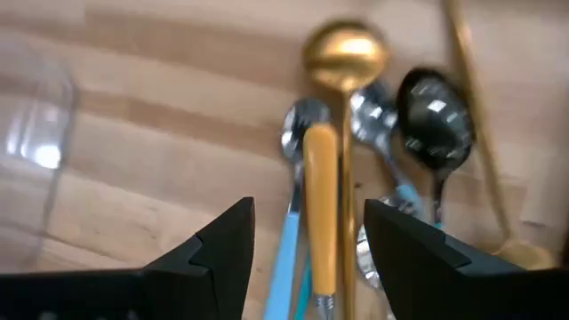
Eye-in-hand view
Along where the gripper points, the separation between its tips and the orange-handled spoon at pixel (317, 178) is 5.6 centimeters.
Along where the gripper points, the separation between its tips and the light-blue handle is 4.7 centimeters.
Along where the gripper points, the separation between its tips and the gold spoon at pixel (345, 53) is 8.4 centimeters.
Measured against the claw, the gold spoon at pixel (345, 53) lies right.
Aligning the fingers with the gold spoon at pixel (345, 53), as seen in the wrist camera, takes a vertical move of 5.4 centimeters up.
